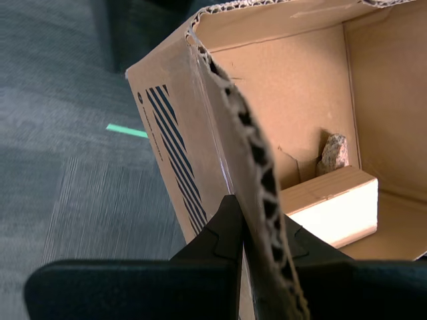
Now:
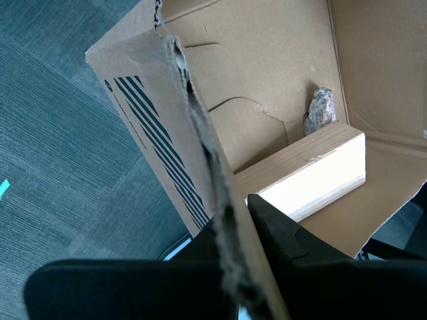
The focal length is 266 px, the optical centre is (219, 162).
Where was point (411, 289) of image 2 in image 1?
on the gripper
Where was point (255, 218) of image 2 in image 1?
on the gripper
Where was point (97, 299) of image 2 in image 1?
on the gripper
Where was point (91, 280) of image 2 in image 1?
on the gripper
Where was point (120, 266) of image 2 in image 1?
on the gripper
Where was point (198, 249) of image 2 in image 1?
on the gripper
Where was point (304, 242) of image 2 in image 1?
on the gripper
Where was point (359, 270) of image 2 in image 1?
on the gripper
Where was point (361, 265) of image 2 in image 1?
on the gripper
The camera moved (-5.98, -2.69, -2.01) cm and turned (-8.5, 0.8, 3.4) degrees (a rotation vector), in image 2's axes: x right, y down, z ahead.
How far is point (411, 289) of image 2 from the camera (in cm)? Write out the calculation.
Same point in image 1: it moves with the camera, so can't triangulate
Depth by eye ~ 3.6 cm
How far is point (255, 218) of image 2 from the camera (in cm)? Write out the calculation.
Same point in image 1: it moves with the camera, so can't triangulate
Depth by eye ~ 8.4 cm
